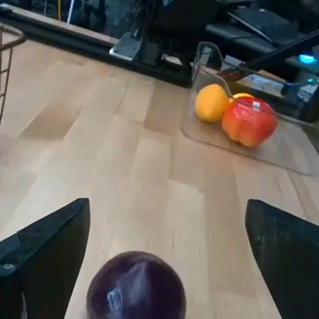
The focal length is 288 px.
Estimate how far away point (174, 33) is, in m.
0.55
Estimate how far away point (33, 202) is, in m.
0.28
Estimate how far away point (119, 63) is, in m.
0.60
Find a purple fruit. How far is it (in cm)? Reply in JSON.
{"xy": [134, 285], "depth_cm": 19.0}
